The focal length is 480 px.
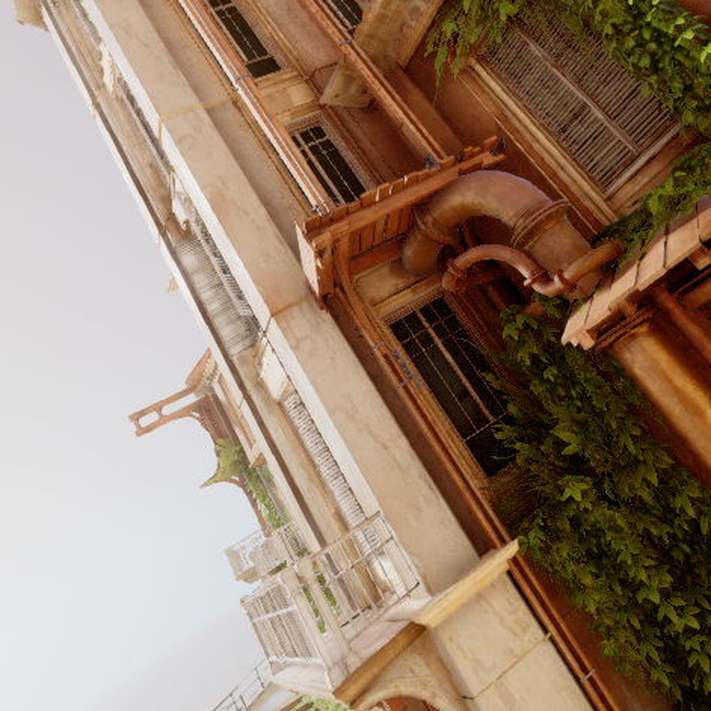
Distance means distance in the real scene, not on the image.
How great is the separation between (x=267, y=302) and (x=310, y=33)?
5.47 metres

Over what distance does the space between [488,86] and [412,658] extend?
6.82m

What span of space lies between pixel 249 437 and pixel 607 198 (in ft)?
55.2

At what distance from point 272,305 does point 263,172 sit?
2.33 meters

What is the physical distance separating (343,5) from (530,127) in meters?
6.15

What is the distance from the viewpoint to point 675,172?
4.26 metres

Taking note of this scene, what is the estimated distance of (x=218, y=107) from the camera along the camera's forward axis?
7764 millimetres

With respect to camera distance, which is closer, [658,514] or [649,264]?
[649,264]

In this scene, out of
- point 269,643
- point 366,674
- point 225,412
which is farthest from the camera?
point 225,412

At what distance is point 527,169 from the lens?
18.7ft

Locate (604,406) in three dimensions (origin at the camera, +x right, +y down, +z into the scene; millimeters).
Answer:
(2813, 562, 5302)

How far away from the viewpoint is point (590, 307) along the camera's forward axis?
436 centimetres

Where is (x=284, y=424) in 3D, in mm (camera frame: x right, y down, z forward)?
(-1136, 1097, 8277)

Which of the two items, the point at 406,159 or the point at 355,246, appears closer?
the point at 355,246

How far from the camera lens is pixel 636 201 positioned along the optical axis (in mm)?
4613

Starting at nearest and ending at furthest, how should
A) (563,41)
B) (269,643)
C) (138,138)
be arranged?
(563,41) → (269,643) → (138,138)

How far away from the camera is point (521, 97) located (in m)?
5.77

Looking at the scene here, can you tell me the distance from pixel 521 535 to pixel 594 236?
3.47 meters

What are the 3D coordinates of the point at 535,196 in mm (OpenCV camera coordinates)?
(1936, -1712, 4895)

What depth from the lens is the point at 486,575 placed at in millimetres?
5383

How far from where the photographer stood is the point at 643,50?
4.32 meters

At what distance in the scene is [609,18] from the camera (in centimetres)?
445

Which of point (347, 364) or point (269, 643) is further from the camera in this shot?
point (269, 643)
